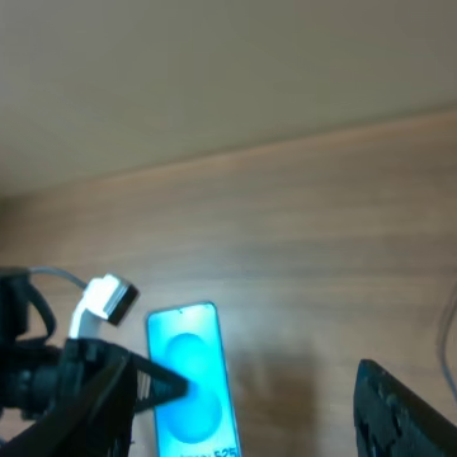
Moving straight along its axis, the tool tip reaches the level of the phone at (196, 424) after 18.0 centimeters.
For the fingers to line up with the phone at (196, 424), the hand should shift 4.3 centimeters left.
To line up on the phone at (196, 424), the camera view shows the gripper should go down.
